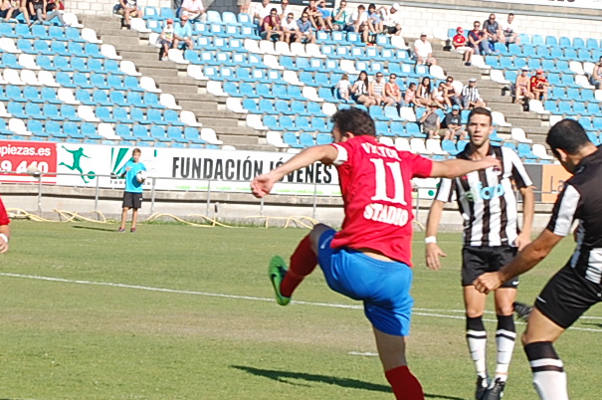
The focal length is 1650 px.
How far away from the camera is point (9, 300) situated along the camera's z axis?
66.1 feet

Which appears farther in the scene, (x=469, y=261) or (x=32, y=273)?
(x=32, y=273)

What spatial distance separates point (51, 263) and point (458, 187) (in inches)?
544

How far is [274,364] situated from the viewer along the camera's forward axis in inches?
597

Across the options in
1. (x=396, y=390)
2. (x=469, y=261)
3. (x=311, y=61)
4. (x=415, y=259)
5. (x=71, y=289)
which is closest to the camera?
(x=396, y=390)

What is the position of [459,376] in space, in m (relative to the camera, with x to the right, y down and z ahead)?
(1.43, 1.60, 14.98)

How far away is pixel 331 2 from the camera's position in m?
52.3

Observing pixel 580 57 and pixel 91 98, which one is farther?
pixel 580 57

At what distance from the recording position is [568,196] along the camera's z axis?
9.62 metres

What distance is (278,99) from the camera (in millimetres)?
46845

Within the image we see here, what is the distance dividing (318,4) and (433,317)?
3226 cm

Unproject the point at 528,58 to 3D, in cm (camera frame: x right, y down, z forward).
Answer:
(740, -461, 5352)

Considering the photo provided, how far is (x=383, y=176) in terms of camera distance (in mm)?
9818

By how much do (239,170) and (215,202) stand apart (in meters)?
1.04

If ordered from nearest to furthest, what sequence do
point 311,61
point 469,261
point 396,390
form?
1. point 396,390
2. point 469,261
3. point 311,61

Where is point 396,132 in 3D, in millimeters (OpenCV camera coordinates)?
(2669, -1879, 46063)

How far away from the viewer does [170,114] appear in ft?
147

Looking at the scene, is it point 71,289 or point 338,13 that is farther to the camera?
point 338,13

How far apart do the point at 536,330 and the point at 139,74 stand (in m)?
36.9

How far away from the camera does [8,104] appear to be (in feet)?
140

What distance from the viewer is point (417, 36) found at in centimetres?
5334

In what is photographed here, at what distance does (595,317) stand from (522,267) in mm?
11925

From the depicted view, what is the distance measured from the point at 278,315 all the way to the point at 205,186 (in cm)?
2190
